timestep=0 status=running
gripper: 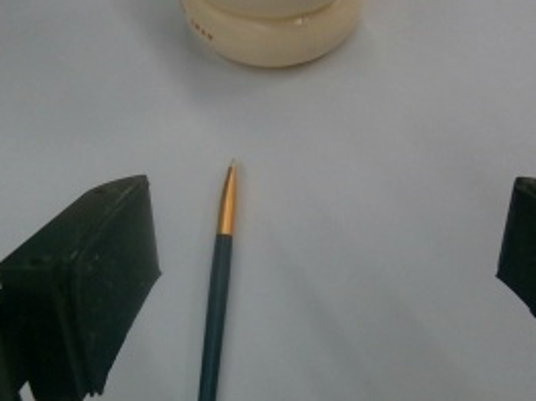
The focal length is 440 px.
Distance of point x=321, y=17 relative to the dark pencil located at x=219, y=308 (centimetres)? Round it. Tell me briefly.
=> Just about 15 centimeters.
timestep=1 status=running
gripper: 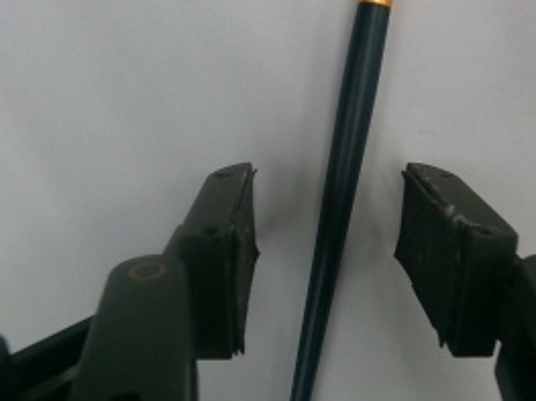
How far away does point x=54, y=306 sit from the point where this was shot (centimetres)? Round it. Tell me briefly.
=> Around 12 centimeters.
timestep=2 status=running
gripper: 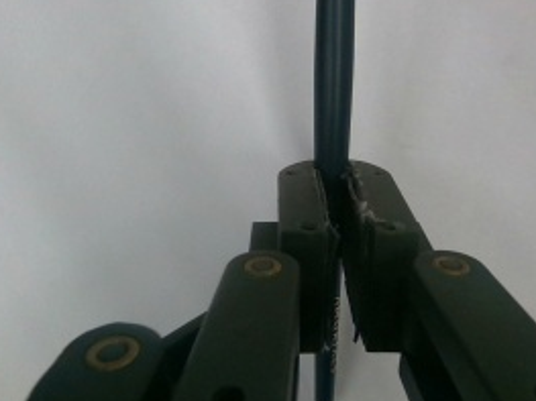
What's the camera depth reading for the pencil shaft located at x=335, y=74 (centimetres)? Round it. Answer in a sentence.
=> I'd say 10 centimeters.
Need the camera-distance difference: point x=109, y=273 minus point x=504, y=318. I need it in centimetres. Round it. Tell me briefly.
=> 7 centimeters.
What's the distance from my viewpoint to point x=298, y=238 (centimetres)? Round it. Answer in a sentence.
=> It's 8 centimeters away.
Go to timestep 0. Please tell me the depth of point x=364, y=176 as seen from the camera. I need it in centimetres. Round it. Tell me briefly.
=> Somewhere near 21 centimeters.
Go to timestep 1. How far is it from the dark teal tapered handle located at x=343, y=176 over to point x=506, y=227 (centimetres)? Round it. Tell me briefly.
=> Close to 4 centimeters.
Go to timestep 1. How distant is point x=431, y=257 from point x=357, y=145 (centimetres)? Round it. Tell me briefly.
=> Approximately 3 centimeters.
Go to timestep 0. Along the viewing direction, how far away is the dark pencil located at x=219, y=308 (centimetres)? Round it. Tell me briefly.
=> Estimated at 18 centimeters.
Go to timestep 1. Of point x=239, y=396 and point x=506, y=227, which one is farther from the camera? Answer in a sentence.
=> Point x=239, y=396 is farther.
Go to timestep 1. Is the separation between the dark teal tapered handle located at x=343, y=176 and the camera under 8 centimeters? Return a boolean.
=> false
